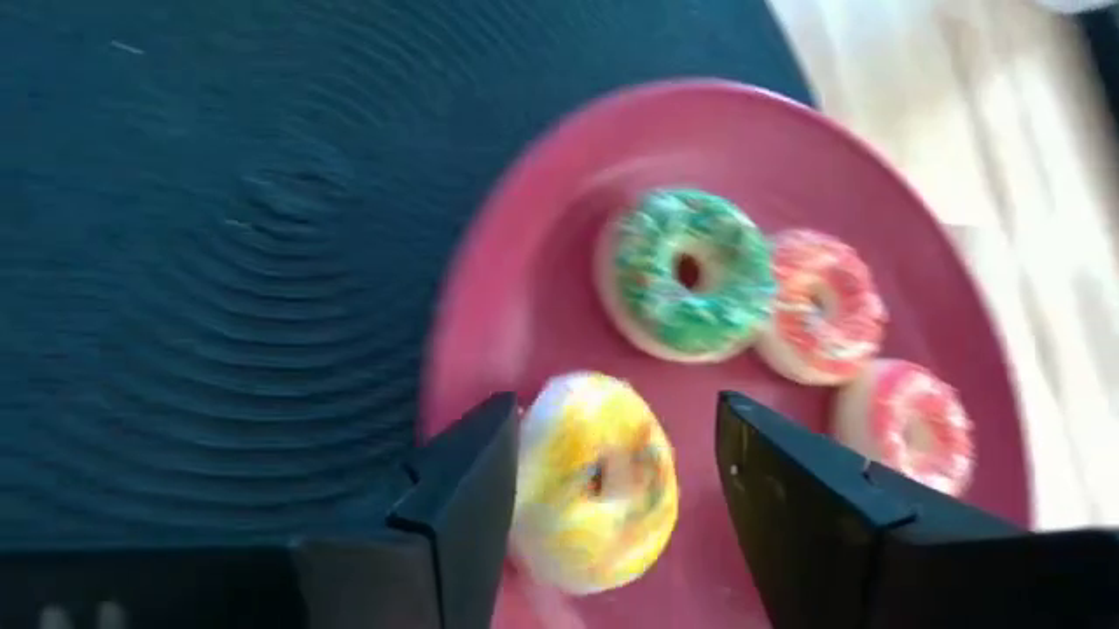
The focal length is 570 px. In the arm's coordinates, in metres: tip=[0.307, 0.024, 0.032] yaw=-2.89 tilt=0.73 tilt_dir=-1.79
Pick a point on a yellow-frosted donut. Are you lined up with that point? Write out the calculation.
Yellow-frosted donut: pixel (597, 472)
Where the gripper would land if lowered straight down: (623, 413)
Error right in the picture ≈ -0.006 m
Error up in the picture ≈ -0.011 m
Picture right, in the arm's axes = (cos(yaw), sin(yaw)) = (cos(-2.89), sin(-2.89)) = (-0.969, -0.249)
Picture up, in the arm's axes = (-sin(yaw), cos(yaw)) = (0.249, -0.969)
Move = error right · picture right + error up · picture up = -0.006 · (-0.969, -0.249) + (-0.011) · (0.249, -0.969) = (0.003, 0.012) m
Goal = tip + move = (0.307, 0.024) + (0.003, 0.012) = (0.310, 0.036) m
Distance to move = √(0.003² + 0.012²) = 0.012 m
Lined up (within 0.02 m)? 0.012 < 0.02, so yes
